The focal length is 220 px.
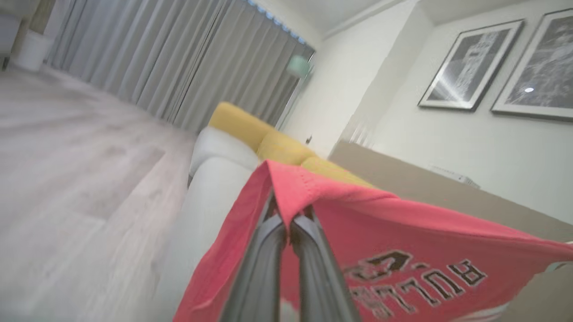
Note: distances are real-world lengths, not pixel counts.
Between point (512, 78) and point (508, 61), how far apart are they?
5.96 inches

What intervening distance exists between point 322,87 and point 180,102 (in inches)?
78.37

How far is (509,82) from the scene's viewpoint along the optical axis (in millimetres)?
1123

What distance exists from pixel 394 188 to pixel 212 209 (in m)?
0.96

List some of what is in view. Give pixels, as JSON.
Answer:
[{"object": "garment", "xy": [403, 233]}]

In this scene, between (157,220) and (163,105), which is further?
(163,105)

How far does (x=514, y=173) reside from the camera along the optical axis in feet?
3.17

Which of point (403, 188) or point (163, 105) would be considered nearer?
point (403, 188)

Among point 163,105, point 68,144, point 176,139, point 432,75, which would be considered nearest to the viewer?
point 68,144

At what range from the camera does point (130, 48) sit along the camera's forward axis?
8.950 feet

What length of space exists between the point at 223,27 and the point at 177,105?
1265 mm

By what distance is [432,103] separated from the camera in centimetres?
148.9

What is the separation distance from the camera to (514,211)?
0.73m

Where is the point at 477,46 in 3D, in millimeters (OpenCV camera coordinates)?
(1247, -818, 1365)

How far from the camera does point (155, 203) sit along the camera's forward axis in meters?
1.20

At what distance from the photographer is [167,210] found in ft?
3.92

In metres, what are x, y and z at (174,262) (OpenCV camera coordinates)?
(-0.293, 0.238, 0.565)

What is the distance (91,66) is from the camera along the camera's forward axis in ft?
8.71
